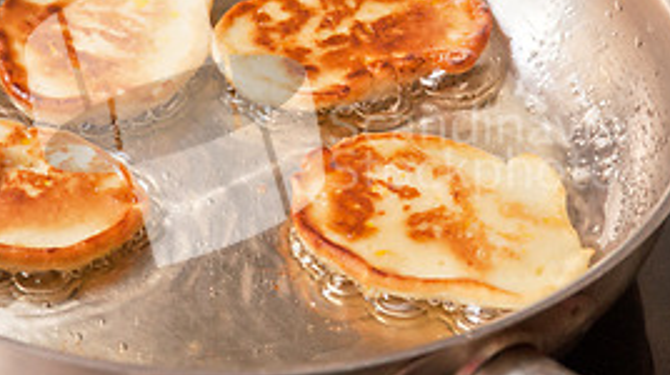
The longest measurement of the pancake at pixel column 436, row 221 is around 89mm.
